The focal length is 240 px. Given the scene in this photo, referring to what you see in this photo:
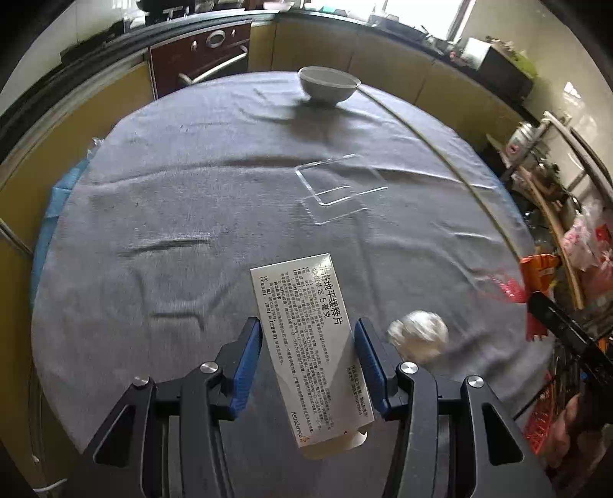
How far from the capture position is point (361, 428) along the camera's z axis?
10.0 cm

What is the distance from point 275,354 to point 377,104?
537mm

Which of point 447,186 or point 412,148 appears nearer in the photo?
point 447,186

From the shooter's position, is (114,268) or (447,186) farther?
(447,186)

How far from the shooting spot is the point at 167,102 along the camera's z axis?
1.087 feet

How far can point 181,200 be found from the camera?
227 millimetres

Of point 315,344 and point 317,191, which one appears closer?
point 315,344

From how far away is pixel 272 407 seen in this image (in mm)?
156

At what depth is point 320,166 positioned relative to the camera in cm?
28.0

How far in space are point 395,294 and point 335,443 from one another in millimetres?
152

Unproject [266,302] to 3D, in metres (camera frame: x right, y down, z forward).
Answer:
(-0.020, 0.020, 0.117)

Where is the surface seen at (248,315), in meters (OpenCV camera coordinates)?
(-0.047, 0.043, 0.186)

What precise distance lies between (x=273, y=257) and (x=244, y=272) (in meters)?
0.030

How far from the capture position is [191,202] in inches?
8.94

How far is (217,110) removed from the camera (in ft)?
1.057

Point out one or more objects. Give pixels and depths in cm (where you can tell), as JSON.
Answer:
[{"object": "clear plastic sheet", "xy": [337, 184]}, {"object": "grey tablecloth", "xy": [172, 230], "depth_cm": 20.9}, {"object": "silver medicine box", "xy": [307, 345], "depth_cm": 11.2}, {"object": "white bowl", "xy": [330, 86], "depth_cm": 32.0}, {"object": "oven", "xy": [207, 58]}, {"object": "crumpled white paper ball", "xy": [418, 335], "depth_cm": 16.8}]

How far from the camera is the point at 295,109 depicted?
347 millimetres
